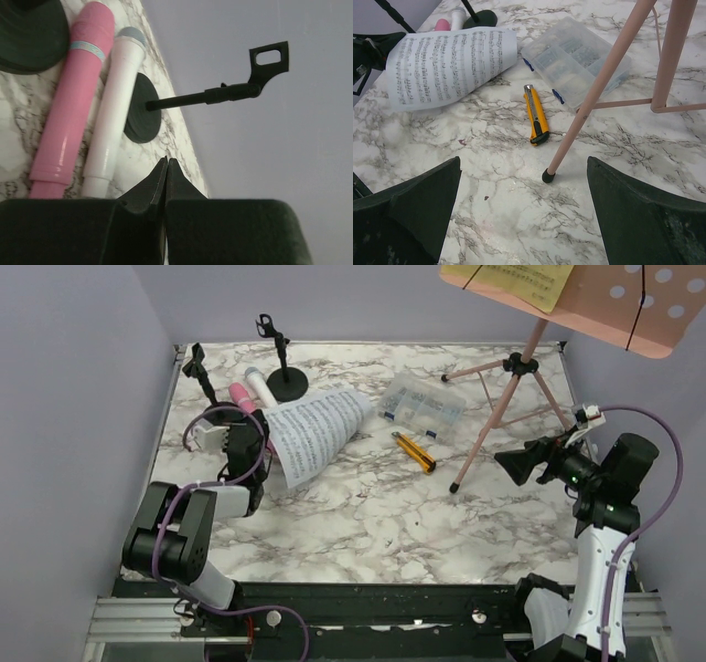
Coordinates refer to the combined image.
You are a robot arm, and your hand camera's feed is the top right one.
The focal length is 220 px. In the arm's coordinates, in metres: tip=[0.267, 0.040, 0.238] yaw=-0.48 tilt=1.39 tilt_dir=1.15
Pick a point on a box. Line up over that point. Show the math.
Box: at (579, 60)
Where the gripper would land: (576, 213)
Offset right in the image ≈ 0.044 m
Offset up in the image ≈ 0.270 m
Image right, in the arm's axes = (cos(yaw), sin(yaw)) = (cos(-0.48), sin(-0.48)) = (0.887, -0.462)
Image up, in the arm's axes = (-sin(yaw), cos(yaw)) = (0.462, 0.887)
Move = offset right × image right + offset up × image up = 0.044 × (0.887, -0.462) + 0.270 × (0.462, 0.887) = (0.164, 0.219) m
Target = tip + move = (0.267, 0.040) + (0.164, 0.219) = (0.431, 0.259) m
Length of the move = √(0.164² + 0.219²) = 0.274 m
Already lined up (within 0.02 m)? 0.274 ≥ 0.02, so no
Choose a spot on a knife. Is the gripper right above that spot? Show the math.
Knife: at (537, 113)
Where the gripper would land: (576, 213)
Offset right in the image ≈ -0.053 m
Offset up in the image ≈ 0.189 m
Image right, in the arm's axes = (cos(yaw), sin(yaw)) = (cos(-0.48), sin(-0.48)) = (0.887, -0.462)
Image up, in the arm's axes = (-sin(yaw), cos(yaw)) = (0.462, 0.887)
Move = offset right × image right + offset up × image up = -0.053 × (0.887, -0.462) + 0.189 × (0.462, 0.887) = (0.040, 0.192) m
Target = tip + move = (0.267, 0.040) + (0.040, 0.192) = (0.307, 0.232) m
Length of the move = √(0.040² + 0.192²) = 0.196 m
Lined up (within 0.02 m)? 0.196 ≥ 0.02, so no
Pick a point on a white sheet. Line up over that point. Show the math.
White sheet: at (449, 63)
Where the gripper would land: (576, 213)
Offset right in the image ≈ -0.233 m
Offset up in the image ≈ 0.322 m
Image right, in the arm's axes = (cos(yaw), sin(yaw)) = (cos(-0.48), sin(-0.48)) = (0.887, -0.462)
Image up, in the arm's axes = (-sin(yaw), cos(yaw)) = (0.462, 0.887)
Move = offset right × image right + offset up × image up = -0.233 × (0.887, -0.462) + 0.322 × (0.462, 0.887) = (-0.058, 0.393) m
Target = tip + move = (0.267, 0.040) + (-0.058, 0.393) = (0.209, 0.433) m
Length of the move = √((-0.058)² + 0.393²) = 0.397 m
Already lined up (within 0.02 m)? 0.397 ≥ 0.02, so no
